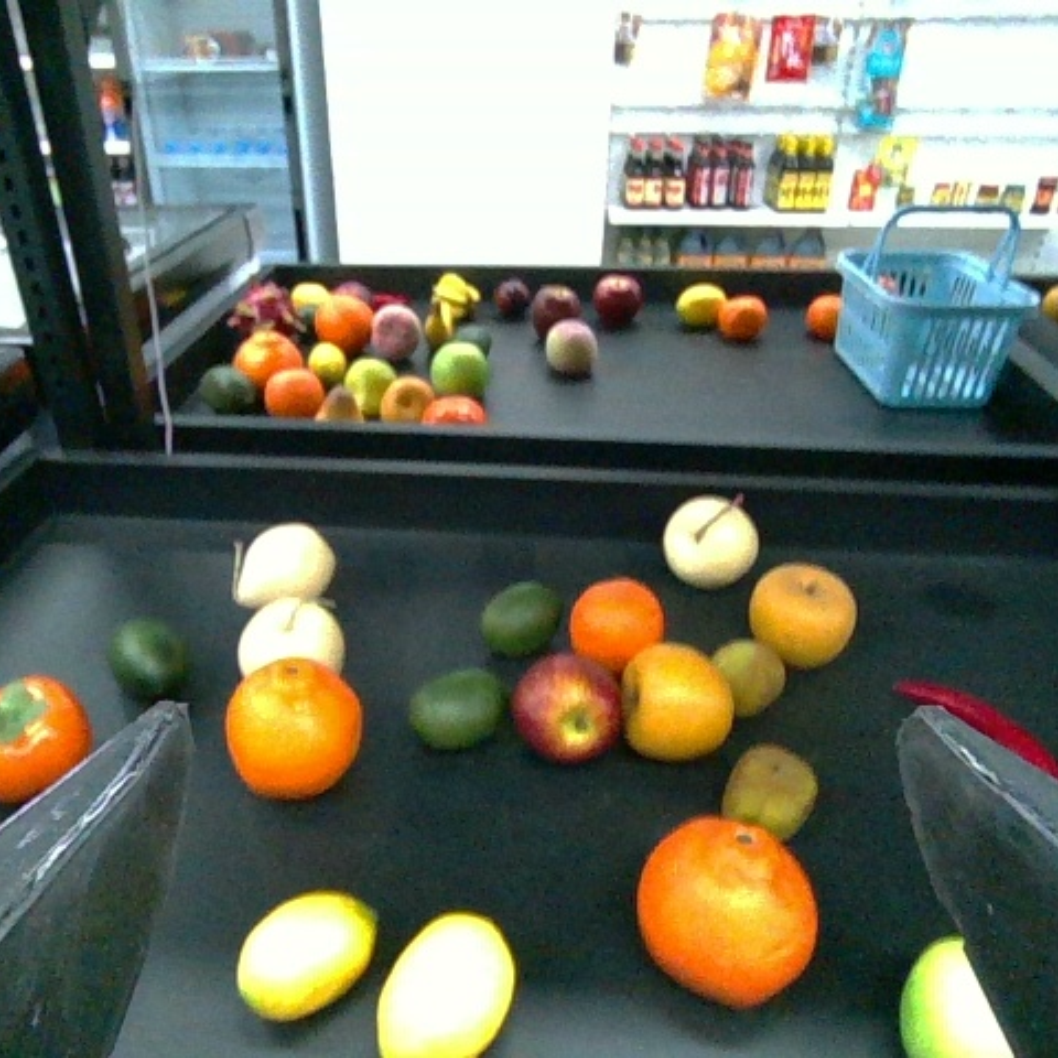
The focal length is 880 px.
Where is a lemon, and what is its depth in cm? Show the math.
Pixel: (446, 986)
Edge pixels: (384, 984), (516, 984)
Span in the image = 516 - 384 = 132 px
Physical span ≈ 7.2 cm
Distance = focal length · physical span / span in the image = 880 · 7.2 / 132 = 48.0 cm
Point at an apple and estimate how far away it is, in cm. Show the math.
Pixel: (567, 706)
Edge pixels: (566, 653), (566, 763)
Span in the image = 763 - 653 = 110 px
Physical span ≈ 8.1 cm
Distance = focal length · physical span / span in the image = 880 · 8.1 / 110 = 64.8 cm
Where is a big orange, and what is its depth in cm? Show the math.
Pixel: (726, 909)
Edge pixels: (673, 977), (783, 845)
Span in the image = √((783 - 673)² + (977 - 845)²) = 172 px
Physical span ≈ 9.7 cm
Distance = focal length · physical span / span in the image = 880 · 9.7 / 172 = 49.6 cm
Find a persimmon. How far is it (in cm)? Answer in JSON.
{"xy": [18, 737], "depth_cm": 59.5}
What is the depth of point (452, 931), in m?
0.488
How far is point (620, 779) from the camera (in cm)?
64.5
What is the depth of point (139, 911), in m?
0.088
